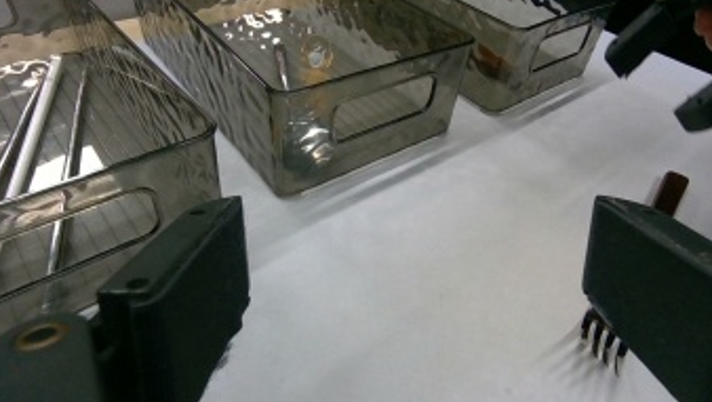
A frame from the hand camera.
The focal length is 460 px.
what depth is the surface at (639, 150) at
35.6 cm
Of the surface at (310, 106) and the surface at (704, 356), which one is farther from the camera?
the surface at (310, 106)
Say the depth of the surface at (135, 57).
25.8 cm
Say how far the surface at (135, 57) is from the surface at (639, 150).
36.8 cm
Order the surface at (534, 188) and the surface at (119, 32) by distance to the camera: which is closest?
the surface at (119, 32)
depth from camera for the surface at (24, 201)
16.9 cm
